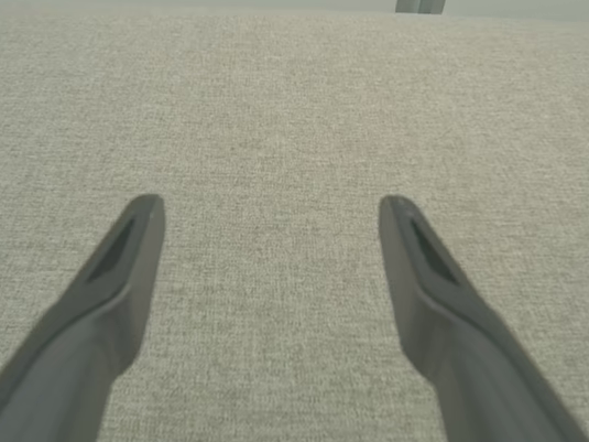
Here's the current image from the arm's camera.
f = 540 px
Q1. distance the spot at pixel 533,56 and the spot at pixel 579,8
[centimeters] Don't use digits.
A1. Forty-nine centimetres

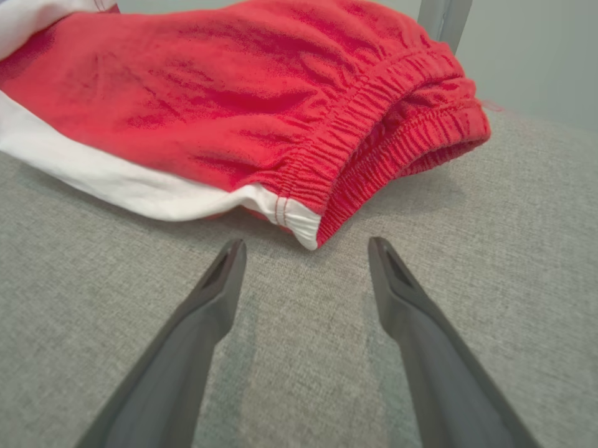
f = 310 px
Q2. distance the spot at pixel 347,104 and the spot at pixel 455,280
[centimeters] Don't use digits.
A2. Nine centimetres

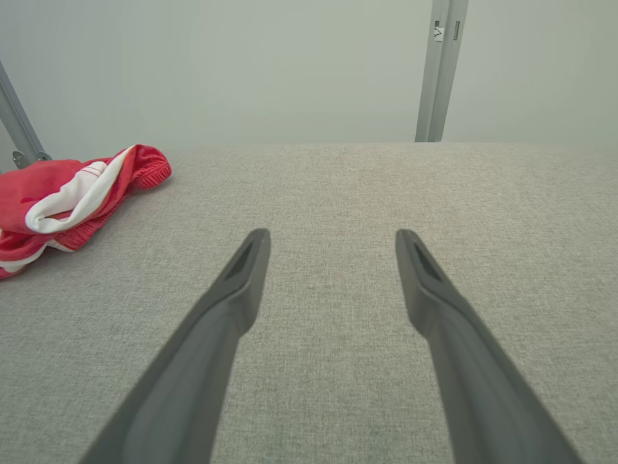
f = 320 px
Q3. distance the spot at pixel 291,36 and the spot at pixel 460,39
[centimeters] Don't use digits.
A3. Thirty-four centimetres

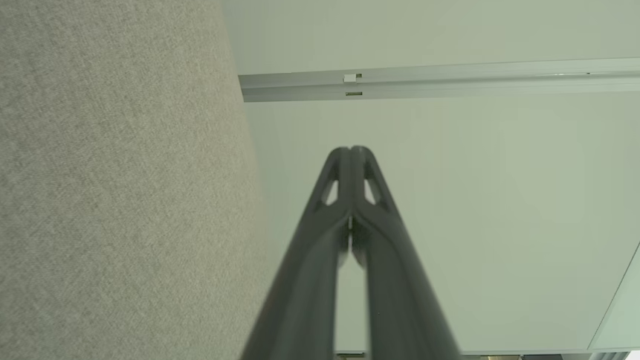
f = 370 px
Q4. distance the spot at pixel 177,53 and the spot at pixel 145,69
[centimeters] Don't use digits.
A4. Five centimetres

